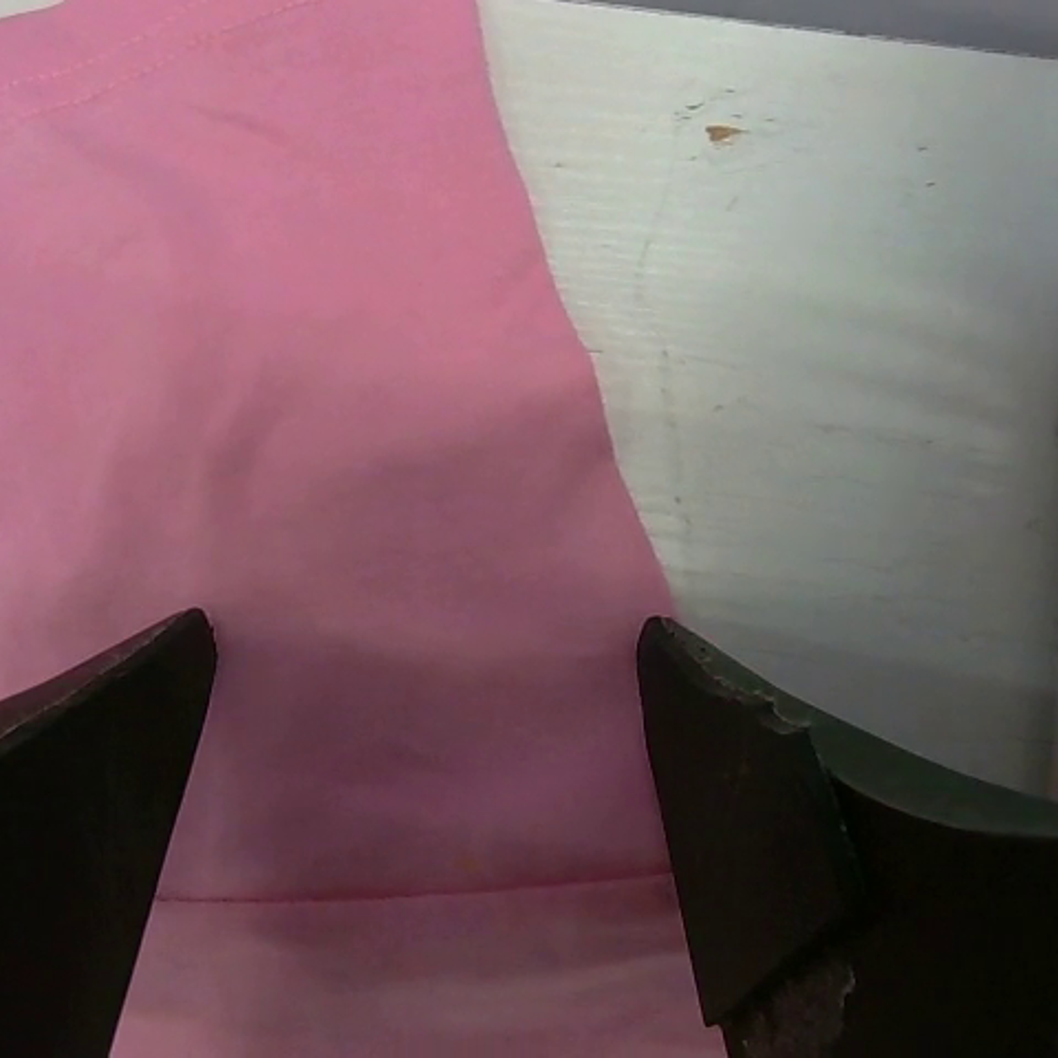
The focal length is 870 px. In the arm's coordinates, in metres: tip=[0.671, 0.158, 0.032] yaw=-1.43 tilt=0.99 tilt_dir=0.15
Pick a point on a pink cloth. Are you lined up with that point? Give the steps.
Pink cloth: at (157, 309)
Where the gripper would land if lowered vertically: (423, 638)
Offset right in the picture ~ -0.048 m
Offset up in the picture ~ 0.058 m
Picture right, in the arm's axes = (cos(yaw), sin(yaw)) = (cos(-1.43), sin(-1.43)) = (0.140, -0.990)
Picture up, in the arm's axes = (-sin(yaw), cos(yaw)) = (0.990, 0.140)
Move = offset right * picture right + offset up * picture up = -0.048 * (0.140, -0.990) + 0.058 * (0.990, 0.140) = (0.051, 0.056) m
Goal = tip + move = (0.671, 0.158) + (0.051, 0.056) = (0.722, 0.214) m
Distance to move = sqrt(0.051**2 + 0.056**2) = 0.076 m
Lined up (within 0.02 m)? 0.076 >= 0.02, so no
